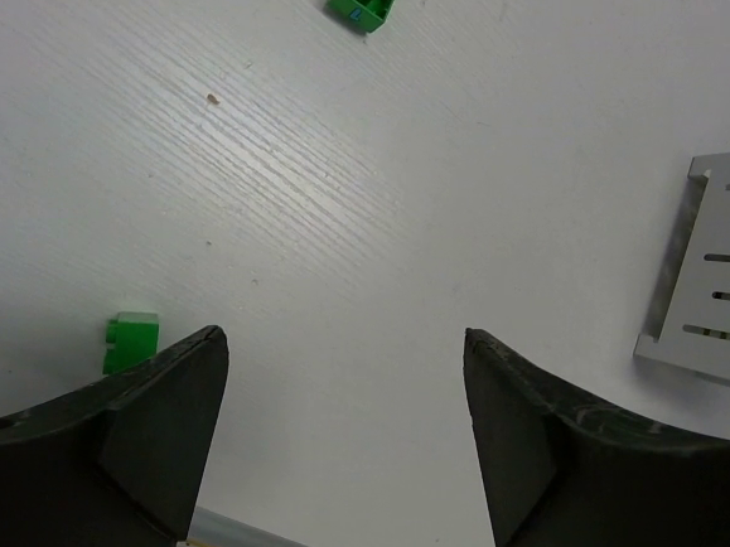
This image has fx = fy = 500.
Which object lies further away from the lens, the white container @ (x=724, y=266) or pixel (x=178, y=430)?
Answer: The white container @ (x=724, y=266).
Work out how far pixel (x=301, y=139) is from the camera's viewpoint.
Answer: 298 mm.
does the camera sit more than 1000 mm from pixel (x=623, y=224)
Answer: No.
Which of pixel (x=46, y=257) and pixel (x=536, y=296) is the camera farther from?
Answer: Pixel (x=536, y=296).
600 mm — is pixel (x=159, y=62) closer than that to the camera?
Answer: Yes.
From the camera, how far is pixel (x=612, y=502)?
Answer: 60 mm.
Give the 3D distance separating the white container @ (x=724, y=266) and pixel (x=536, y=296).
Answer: 158 mm.
